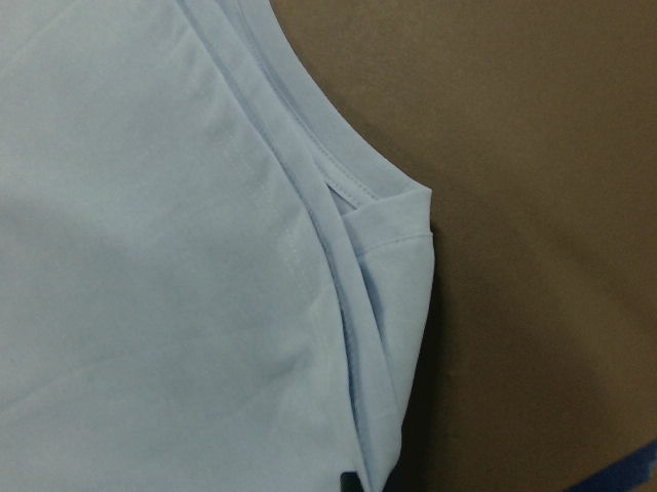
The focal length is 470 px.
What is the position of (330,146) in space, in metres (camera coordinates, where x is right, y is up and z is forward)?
(0.000, 0.044, 0.213)

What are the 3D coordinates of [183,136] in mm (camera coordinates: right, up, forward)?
(-71, 52, 229)

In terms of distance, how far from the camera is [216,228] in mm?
217

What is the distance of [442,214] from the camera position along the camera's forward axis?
19.8 centimetres

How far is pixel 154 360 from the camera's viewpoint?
0.217m

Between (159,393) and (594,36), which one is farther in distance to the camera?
(159,393)

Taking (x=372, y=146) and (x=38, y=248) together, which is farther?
(x=38, y=248)

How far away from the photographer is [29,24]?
26.3 cm

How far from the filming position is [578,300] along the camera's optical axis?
0.181 meters

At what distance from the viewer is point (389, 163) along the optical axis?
0.673 feet

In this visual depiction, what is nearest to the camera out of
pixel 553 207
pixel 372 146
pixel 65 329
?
pixel 553 207

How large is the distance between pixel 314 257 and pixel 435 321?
5.7 centimetres

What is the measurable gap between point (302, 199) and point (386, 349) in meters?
0.074

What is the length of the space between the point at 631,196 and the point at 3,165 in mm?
299

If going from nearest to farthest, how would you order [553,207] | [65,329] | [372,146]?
[553,207]
[372,146]
[65,329]

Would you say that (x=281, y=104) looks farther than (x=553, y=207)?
Yes

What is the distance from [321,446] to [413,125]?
0.456 feet

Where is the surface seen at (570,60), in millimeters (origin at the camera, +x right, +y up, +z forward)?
(98, 75, 194)

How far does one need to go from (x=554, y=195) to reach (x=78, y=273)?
0.220 meters

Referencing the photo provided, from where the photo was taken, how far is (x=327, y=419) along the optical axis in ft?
0.615

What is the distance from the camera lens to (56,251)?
0.237 m

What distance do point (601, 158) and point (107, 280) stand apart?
8.80 inches

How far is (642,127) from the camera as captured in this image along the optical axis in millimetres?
184
